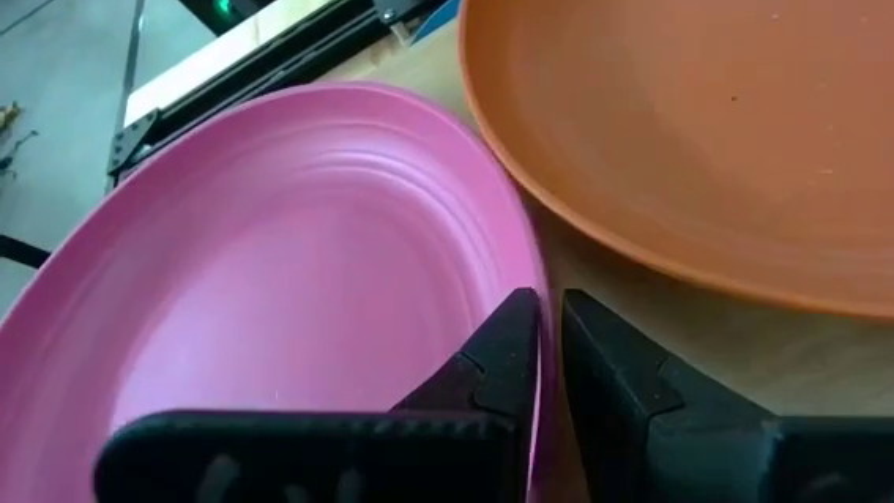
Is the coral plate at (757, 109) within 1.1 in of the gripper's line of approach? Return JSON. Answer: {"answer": false}
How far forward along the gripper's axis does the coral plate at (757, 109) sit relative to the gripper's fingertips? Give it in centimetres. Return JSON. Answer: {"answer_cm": 3.7}
